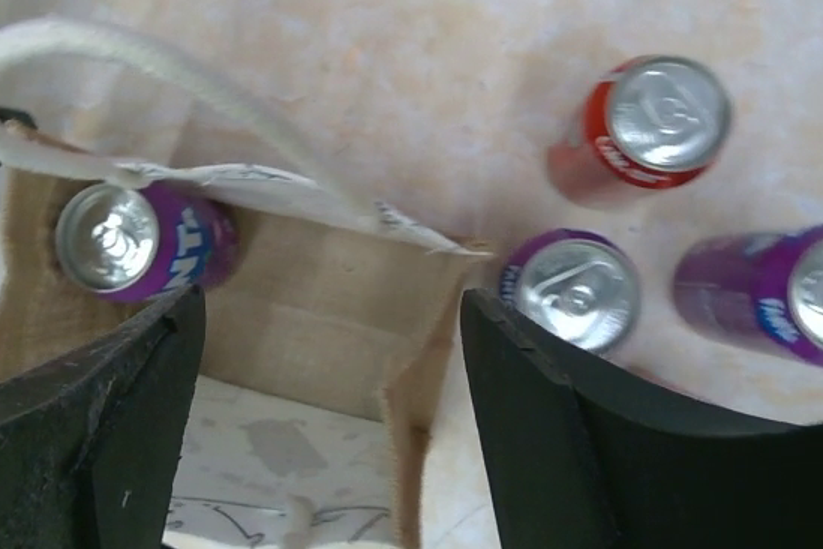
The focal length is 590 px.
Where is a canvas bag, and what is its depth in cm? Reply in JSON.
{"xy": [330, 321], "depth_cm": 38.4}
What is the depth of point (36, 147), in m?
0.202
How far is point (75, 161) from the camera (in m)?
0.220
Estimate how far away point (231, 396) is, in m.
0.374
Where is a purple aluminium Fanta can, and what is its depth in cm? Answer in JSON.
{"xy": [750, 290], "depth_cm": 27.1}
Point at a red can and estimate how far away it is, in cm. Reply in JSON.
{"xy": [651, 126], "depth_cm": 26.3}
